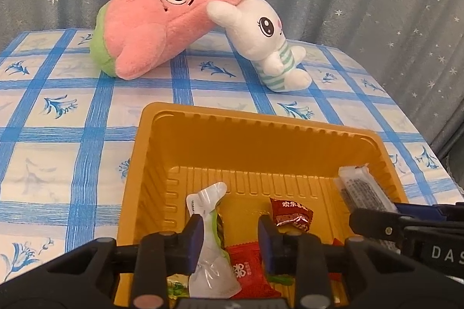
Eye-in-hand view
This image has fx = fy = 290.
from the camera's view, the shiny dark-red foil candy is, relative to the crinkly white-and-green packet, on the right.
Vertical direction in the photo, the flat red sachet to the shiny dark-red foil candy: up.
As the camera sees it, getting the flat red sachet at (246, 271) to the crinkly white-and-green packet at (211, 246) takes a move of 2.8 centimetres to the left, 2.0 centimetres up and 0.6 centimetres forward.
